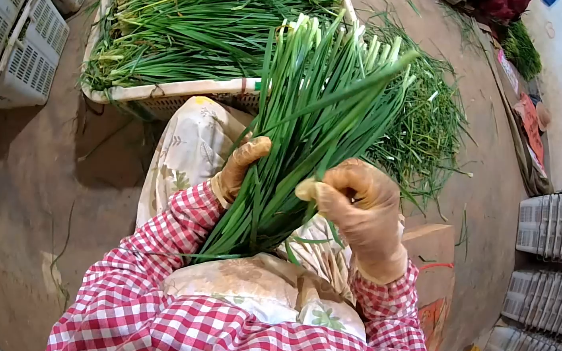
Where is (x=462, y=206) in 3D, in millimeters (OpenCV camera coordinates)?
(961, 181, 1018)

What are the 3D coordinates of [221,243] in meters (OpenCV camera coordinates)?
(-0.071, 0.083, 0.282)

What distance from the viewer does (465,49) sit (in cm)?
114.0

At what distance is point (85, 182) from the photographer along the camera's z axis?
2.208 feet

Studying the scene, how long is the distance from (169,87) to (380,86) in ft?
1.310

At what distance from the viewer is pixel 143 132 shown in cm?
73.1

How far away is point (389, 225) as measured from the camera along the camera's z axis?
20.2 centimetres

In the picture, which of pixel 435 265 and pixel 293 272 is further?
pixel 435 265

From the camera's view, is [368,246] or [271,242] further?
[271,242]

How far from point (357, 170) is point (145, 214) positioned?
39.9 cm

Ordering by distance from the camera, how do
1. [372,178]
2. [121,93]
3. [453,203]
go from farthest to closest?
[453,203], [121,93], [372,178]

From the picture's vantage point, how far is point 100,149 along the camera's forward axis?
0.689 m

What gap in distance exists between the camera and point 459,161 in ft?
3.358

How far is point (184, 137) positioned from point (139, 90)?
0.169m

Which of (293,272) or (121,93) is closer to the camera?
(293,272)

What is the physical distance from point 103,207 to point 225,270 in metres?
0.713

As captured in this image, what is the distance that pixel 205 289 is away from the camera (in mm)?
235

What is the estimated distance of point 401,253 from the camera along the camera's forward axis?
0.227 m

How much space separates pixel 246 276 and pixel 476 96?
1647 millimetres

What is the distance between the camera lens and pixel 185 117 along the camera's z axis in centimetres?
37.3

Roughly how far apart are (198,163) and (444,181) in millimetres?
1108

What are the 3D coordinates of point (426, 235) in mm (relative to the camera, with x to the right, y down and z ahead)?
(453, 194, 646)

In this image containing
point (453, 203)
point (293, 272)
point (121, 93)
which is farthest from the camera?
point (453, 203)
